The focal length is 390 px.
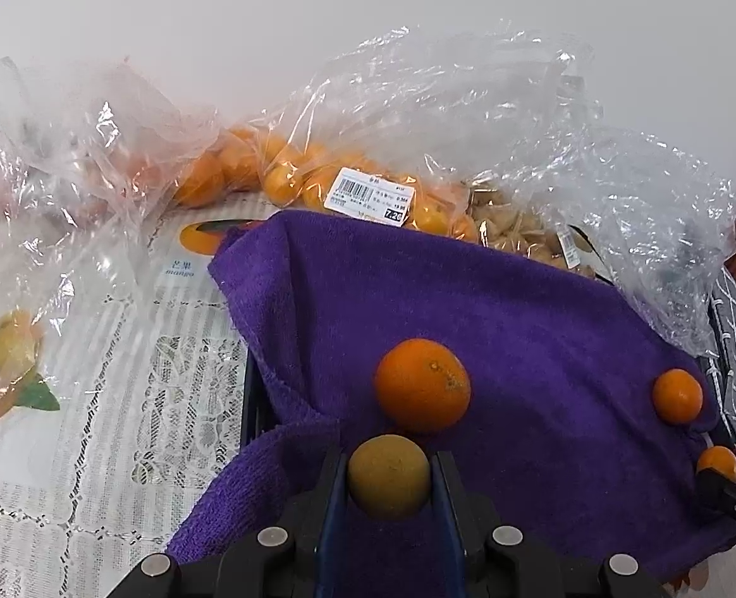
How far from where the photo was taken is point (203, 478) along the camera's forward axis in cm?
12.7

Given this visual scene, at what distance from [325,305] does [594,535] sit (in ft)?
0.603

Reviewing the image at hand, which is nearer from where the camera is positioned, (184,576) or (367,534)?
(184,576)

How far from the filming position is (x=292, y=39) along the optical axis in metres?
0.282

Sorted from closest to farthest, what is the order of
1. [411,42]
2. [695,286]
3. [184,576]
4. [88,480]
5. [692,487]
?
[184,576], [88,480], [692,487], [411,42], [695,286]

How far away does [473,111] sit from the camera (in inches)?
11.83

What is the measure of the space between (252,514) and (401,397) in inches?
2.99

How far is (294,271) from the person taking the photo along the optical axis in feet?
0.654

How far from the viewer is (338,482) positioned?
9.4 centimetres

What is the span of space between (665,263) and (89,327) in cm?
43.6

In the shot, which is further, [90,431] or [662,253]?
[662,253]

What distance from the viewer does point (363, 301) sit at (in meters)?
0.215

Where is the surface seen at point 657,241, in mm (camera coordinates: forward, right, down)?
(284, 262, -66)

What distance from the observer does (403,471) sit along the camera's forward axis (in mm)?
98

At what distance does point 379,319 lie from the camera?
211mm

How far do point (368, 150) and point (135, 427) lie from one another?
244 mm

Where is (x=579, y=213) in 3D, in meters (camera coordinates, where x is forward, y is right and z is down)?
(0.285, 0.173, -0.078)
